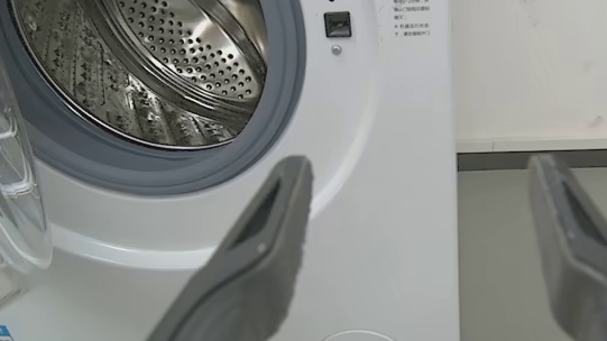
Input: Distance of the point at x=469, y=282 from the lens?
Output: Roughly 869 millimetres.
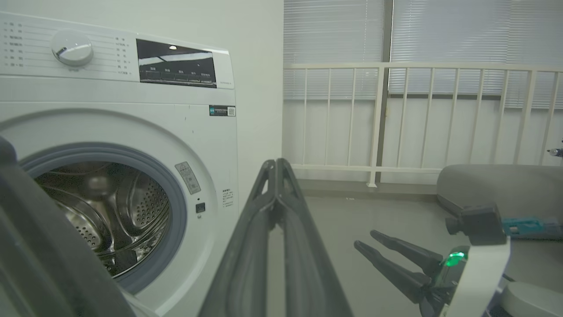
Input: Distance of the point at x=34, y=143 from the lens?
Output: Roughly 334 millimetres.
